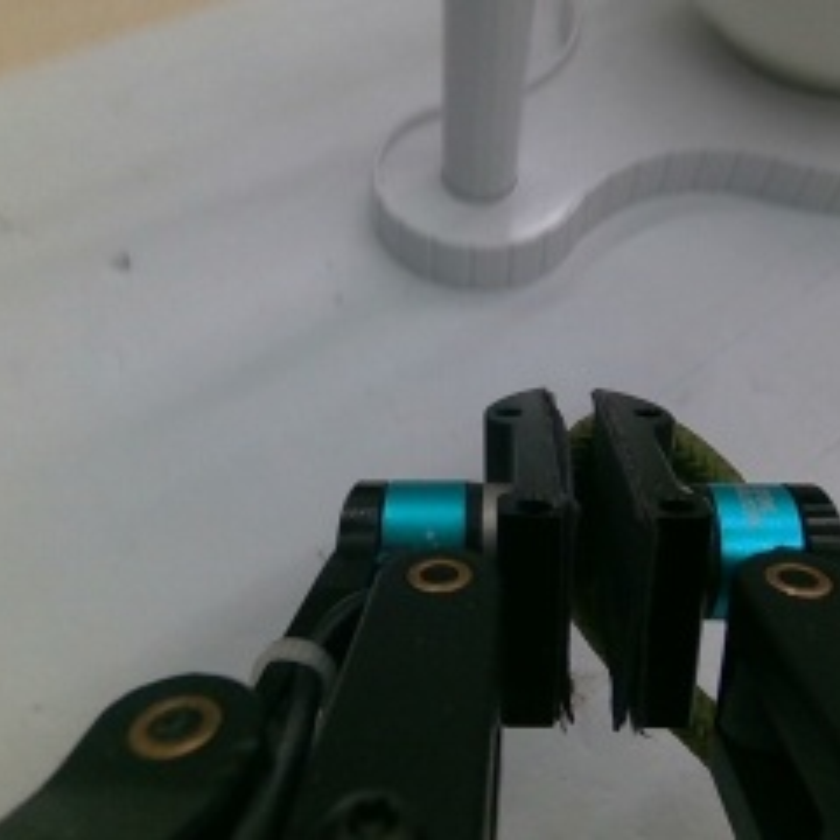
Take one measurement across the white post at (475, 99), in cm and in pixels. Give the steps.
Actual span ≈ 1.8 cm
Edge pixels: (447, 99), (520, 101)
Span in pixels = sqrt((520 - 447)^2 + (101 - 99)^2) = 73 px
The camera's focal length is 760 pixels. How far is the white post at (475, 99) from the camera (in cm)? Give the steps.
Depth = focal length * actual span / span in pixels = 760 * 1.8 / 73 = 18.7 cm
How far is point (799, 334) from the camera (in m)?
0.203
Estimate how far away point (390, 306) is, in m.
0.199
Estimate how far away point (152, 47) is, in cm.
24.8
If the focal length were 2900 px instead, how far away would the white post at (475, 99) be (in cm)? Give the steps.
Depth = focal length * actual span / span in pixels = 2900 * 1.8 / 73 = 71.5 cm
